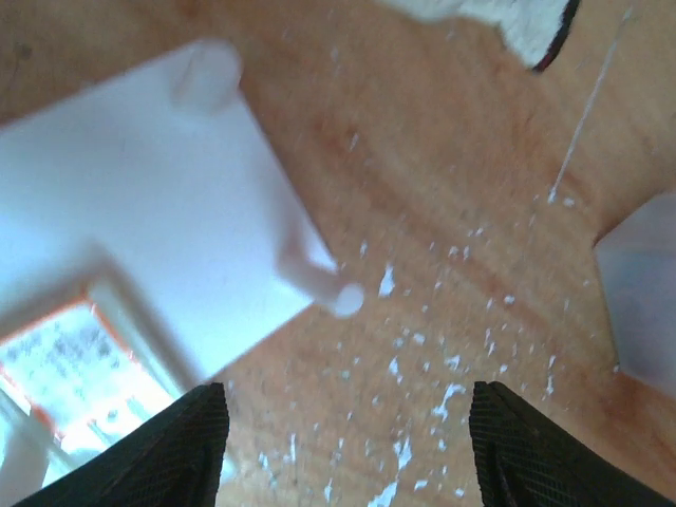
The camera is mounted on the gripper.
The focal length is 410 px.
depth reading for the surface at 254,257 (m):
0.186
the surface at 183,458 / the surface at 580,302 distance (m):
0.321
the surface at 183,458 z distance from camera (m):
0.073
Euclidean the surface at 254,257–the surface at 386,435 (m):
0.140
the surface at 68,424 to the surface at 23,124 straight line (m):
0.107
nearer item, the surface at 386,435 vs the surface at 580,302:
surface at 386,435
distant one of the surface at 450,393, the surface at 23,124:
surface at 450,393
